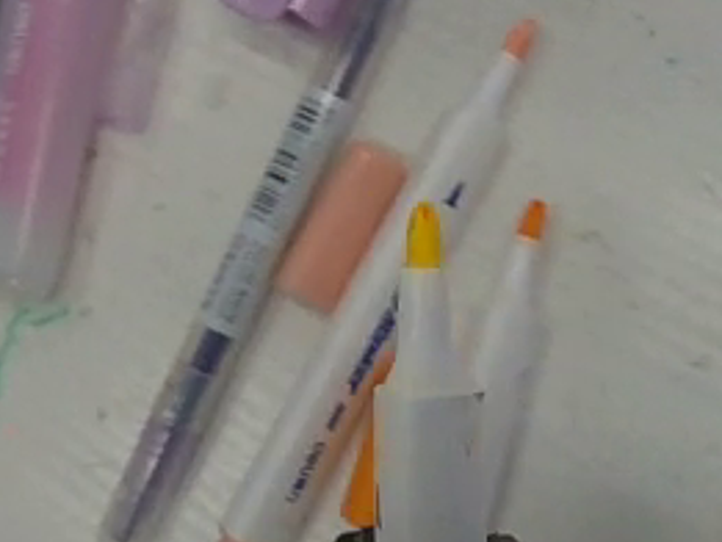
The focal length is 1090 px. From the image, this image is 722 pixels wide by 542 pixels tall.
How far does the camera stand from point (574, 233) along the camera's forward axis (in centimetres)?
19.4

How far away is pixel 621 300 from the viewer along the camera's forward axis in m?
0.189

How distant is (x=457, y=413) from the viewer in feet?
0.367

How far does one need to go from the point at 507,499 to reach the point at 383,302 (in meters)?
0.041

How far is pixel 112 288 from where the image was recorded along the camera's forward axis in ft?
0.721

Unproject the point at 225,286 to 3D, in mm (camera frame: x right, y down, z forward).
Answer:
(-25, 3, 204)

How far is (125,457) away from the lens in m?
0.213

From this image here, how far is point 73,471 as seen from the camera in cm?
21.6

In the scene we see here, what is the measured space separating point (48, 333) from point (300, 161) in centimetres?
6.4

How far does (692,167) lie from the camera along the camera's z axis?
7.46 inches

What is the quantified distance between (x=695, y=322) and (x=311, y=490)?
75 mm

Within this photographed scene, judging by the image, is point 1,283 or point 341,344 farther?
point 1,283

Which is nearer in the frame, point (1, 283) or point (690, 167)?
point (690, 167)

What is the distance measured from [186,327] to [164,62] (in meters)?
0.053

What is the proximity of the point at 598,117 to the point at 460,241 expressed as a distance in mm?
33

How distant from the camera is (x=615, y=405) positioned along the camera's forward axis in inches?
7.36

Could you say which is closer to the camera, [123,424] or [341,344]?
[341,344]

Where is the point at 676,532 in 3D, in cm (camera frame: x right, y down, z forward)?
(5.4, 4.5, 18.0)

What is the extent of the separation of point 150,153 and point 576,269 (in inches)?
3.44

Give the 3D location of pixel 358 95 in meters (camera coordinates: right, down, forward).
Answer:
(0.000, -0.032, 0.208)

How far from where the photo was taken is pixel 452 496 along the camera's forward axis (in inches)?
4.38
